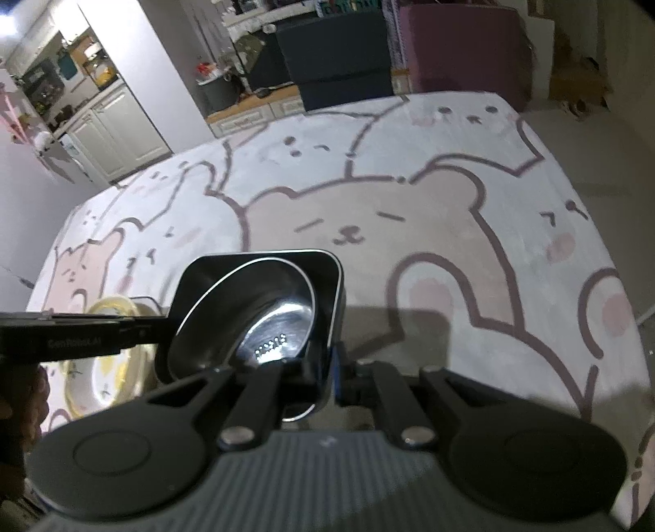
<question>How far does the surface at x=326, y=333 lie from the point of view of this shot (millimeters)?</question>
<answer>It's 158 mm away.</answer>
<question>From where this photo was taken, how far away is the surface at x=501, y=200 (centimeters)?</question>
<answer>Estimated at 31.5 cm.</answer>
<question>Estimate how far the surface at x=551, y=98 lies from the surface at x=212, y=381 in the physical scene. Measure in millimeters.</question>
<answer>Somewhere around 2641 mm.</answer>
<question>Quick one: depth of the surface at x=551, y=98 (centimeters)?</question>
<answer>Somewhere near 152.2 cm.</answer>
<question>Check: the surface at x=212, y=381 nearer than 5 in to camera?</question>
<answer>yep</answer>
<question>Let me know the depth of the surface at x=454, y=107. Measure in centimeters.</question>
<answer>Somewhere near 43.6 cm.</answer>
